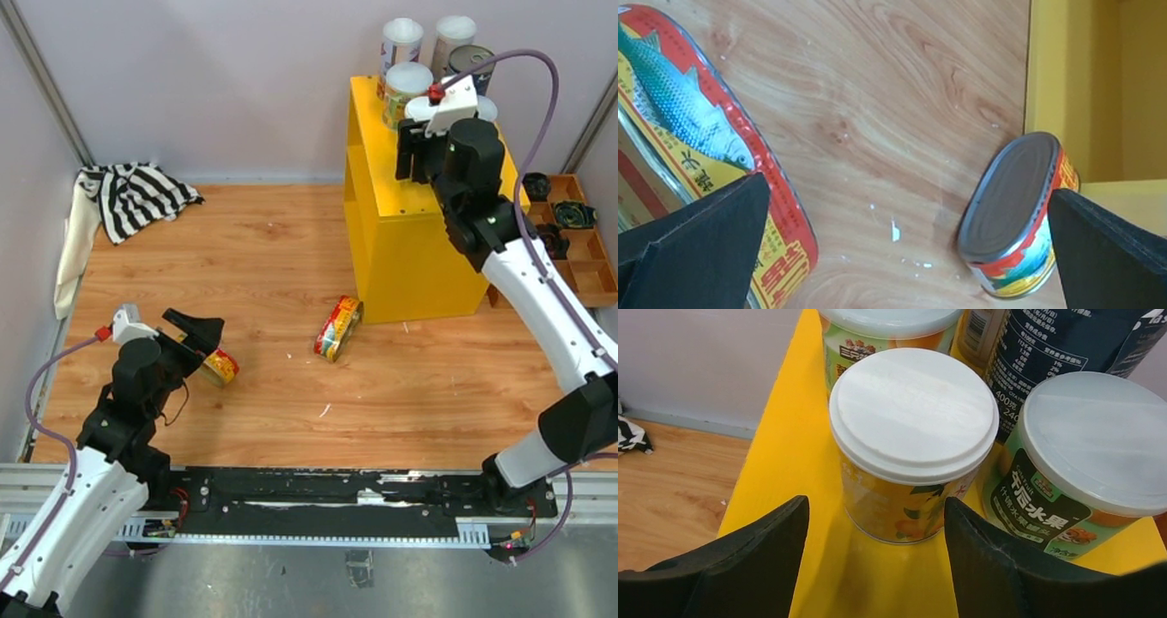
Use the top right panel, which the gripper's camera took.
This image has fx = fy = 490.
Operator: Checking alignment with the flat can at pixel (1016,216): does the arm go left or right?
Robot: right
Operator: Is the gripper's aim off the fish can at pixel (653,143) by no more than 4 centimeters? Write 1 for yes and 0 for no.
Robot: 0
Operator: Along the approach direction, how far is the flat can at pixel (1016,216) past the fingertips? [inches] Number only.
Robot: 4.2
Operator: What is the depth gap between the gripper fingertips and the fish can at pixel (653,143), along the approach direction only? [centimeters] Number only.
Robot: 2.1
